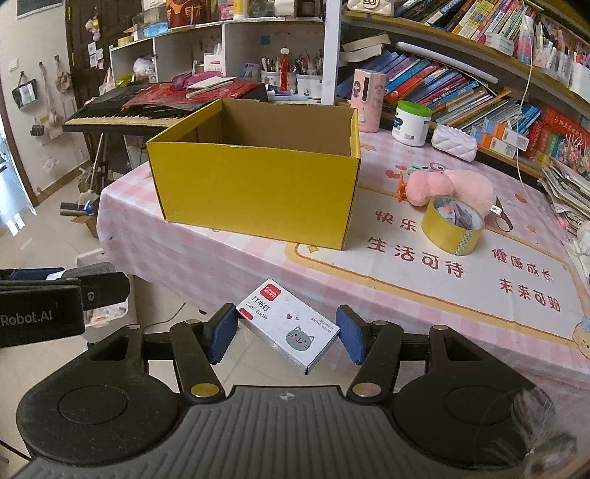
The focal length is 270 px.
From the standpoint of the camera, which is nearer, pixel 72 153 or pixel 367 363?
pixel 367 363

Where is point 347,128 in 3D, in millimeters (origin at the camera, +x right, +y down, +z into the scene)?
(110, -203, 443)

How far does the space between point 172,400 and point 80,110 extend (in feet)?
4.781

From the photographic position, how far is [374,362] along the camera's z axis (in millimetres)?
69

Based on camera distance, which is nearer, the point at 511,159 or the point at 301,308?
the point at 301,308

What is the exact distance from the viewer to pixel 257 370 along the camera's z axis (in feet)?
3.050

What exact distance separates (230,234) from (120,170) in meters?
2.166

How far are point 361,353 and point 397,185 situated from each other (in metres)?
0.372

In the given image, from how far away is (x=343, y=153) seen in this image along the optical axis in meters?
0.471

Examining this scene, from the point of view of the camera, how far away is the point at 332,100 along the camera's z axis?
704 millimetres

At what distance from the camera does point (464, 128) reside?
62.9cm

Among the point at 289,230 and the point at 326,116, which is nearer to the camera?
the point at 289,230

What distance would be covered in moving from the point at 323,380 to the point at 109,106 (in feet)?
4.468

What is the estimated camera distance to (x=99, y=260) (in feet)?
3.647

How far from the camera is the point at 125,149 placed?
70.68 inches

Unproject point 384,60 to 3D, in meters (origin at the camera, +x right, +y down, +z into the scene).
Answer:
(0.290, -0.537, 0.635)

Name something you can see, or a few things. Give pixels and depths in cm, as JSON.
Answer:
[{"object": "open yellow cardboard box", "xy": [257, 184], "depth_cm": 29.0}, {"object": "pink-checked tablecloth", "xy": [229, 254], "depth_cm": 33.1}, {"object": "small white staple box", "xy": [291, 325], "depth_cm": 13.2}]

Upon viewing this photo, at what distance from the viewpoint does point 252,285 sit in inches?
13.64
